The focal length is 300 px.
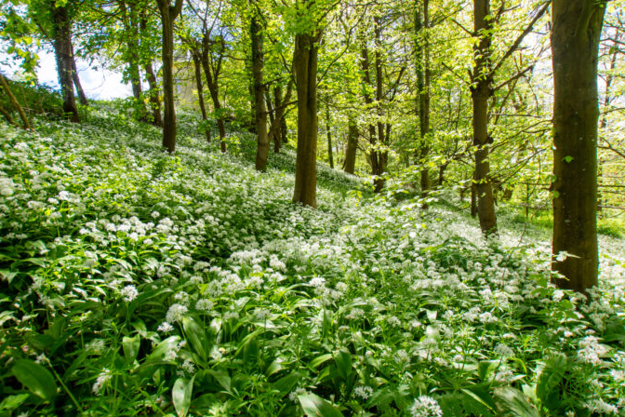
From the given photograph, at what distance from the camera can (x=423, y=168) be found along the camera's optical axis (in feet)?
15.5

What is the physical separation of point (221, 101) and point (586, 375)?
87.3 ft

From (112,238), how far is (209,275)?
1250mm

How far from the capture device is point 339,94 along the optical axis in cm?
1419

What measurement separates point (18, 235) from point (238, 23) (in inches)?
596

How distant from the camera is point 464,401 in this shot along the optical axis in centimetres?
190

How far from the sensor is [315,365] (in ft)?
7.36

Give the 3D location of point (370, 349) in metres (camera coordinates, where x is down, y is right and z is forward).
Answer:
(1.19, 0.48, 2.53)

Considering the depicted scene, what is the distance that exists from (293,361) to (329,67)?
10153 mm

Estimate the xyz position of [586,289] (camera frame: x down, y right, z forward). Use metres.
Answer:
(0.97, 3.25, 3.69)

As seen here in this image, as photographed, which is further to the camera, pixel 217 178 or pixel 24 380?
pixel 217 178

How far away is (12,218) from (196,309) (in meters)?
2.70

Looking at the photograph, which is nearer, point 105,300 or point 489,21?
point 105,300

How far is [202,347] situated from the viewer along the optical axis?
7.56 ft

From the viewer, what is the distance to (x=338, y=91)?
13085 mm

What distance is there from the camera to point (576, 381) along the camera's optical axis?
221cm

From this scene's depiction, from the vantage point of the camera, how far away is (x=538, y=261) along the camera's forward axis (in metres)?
4.44

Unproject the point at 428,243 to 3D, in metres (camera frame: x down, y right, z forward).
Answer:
(0.69, 2.25, 6.00)

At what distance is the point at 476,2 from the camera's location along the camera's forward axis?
276 inches

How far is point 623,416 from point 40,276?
4.56 metres

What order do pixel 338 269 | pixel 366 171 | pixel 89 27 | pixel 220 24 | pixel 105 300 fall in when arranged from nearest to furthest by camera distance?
pixel 105 300 < pixel 338 269 < pixel 89 27 < pixel 220 24 < pixel 366 171

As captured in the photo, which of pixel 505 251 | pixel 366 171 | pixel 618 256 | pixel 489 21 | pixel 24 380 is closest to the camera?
pixel 24 380

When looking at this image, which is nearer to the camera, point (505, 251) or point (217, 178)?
point (505, 251)
